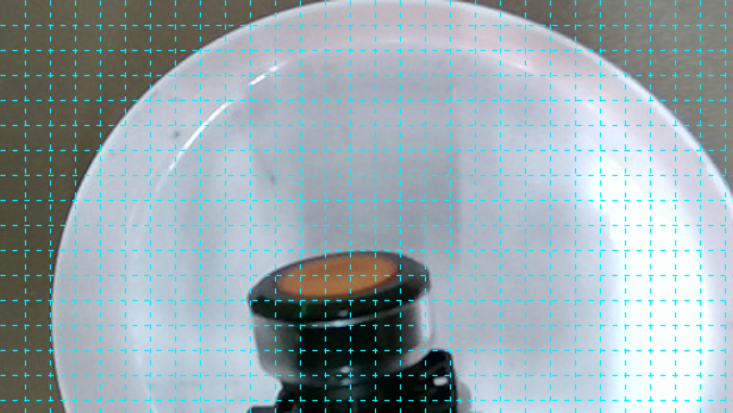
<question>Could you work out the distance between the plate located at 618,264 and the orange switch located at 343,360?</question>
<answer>0.086 meters</answer>
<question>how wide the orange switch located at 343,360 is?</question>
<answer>0.033 meters</answer>
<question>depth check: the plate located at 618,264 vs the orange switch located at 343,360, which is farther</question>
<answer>the plate</answer>
